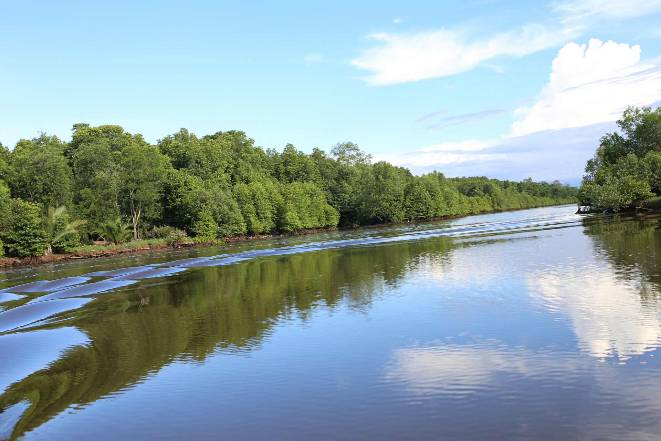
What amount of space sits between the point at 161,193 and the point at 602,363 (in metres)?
69.6

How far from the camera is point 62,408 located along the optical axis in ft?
20.4

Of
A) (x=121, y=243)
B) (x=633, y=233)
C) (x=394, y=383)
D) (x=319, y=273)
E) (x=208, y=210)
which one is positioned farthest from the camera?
(x=208, y=210)

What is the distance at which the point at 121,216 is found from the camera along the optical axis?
59.2m

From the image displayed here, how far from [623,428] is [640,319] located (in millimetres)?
4474

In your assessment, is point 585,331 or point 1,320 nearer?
point 585,331

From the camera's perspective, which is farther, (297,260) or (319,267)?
(297,260)

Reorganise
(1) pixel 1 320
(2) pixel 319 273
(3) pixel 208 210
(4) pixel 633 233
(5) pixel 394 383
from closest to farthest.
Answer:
1. (5) pixel 394 383
2. (1) pixel 1 320
3. (2) pixel 319 273
4. (4) pixel 633 233
5. (3) pixel 208 210

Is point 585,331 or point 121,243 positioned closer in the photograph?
point 585,331

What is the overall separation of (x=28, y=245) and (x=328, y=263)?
109ft

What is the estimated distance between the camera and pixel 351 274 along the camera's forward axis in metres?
17.3

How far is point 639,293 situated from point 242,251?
33.8 metres

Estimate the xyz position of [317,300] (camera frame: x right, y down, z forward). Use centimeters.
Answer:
(-40, 241, 1245)

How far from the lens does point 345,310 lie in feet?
35.5

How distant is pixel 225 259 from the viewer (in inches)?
1238

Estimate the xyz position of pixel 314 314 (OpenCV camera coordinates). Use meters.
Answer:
(-0.40, 2.41, 10.65)

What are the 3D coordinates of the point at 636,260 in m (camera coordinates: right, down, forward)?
(10.65, 1.39, 14.48)

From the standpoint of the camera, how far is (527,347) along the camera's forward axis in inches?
278

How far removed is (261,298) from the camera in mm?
13516

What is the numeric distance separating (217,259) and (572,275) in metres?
24.7

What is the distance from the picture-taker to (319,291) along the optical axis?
14.0 metres

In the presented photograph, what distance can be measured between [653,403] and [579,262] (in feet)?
38.8

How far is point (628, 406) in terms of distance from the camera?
16.0ft
